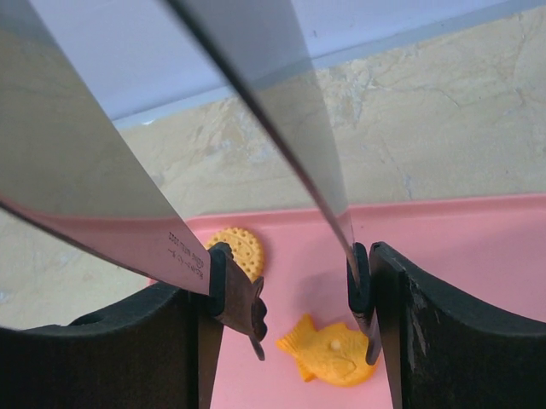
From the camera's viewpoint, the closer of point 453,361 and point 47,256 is point 453,361.
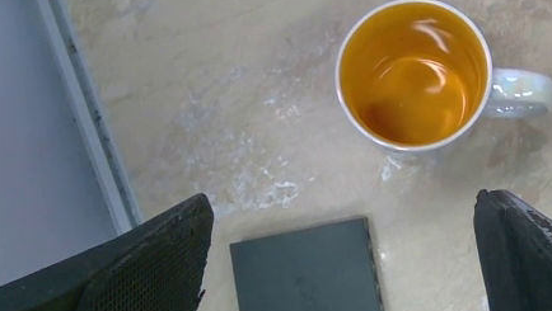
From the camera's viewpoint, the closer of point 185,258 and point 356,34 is point 185,258.
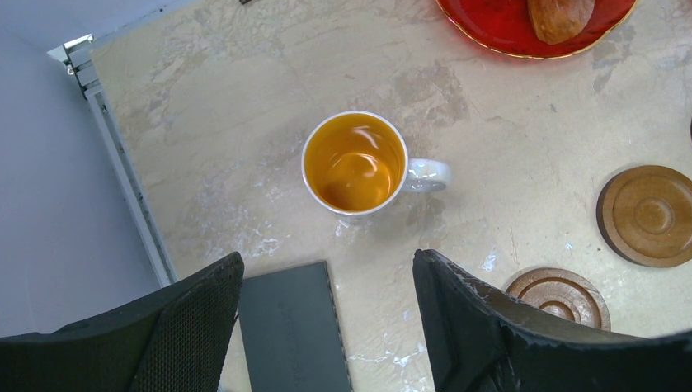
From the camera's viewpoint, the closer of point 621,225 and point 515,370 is point 515,370.
